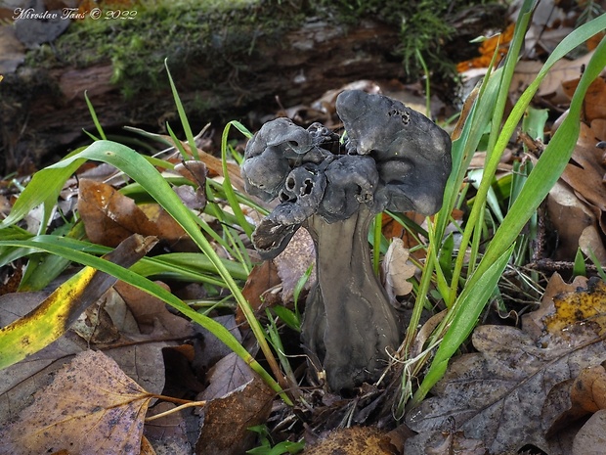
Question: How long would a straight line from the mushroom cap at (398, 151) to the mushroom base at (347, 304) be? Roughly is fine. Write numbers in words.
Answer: Fifty-two millimetres

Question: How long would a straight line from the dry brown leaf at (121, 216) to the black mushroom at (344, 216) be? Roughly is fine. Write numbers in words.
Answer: One hundred twenty-two millimetres

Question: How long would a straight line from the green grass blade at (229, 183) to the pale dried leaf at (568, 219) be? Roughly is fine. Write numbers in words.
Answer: One hundred twenty-three millimetres

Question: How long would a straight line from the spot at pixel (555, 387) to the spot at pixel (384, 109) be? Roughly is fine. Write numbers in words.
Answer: Ninety-five millimetres

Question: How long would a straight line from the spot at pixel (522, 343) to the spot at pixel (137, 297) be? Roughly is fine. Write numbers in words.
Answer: One hundred thirty-two millimetres

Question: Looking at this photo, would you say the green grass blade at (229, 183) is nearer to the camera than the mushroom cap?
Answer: No

